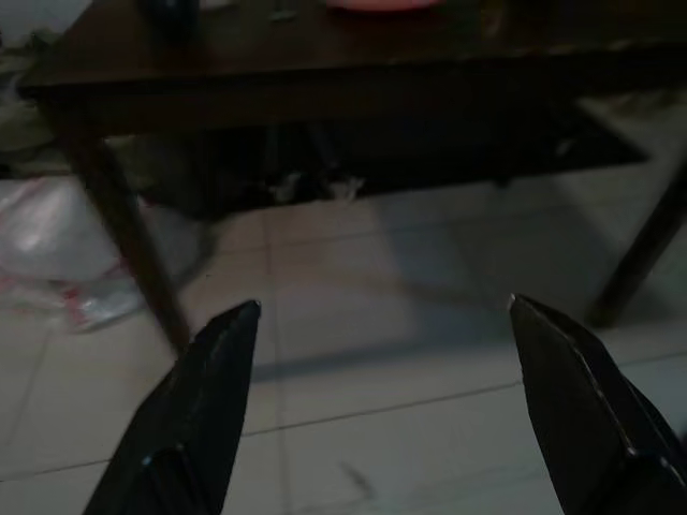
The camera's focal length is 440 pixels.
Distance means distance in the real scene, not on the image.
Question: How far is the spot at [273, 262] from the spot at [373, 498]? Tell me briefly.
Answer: My estimate is 62.1 cm.

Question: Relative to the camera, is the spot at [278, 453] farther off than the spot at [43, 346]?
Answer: no

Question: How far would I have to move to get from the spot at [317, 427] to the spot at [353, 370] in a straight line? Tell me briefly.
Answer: Best guess: 14.2 cm.

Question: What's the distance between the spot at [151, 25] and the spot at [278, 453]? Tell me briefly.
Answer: Straight line: 70.9 cm.

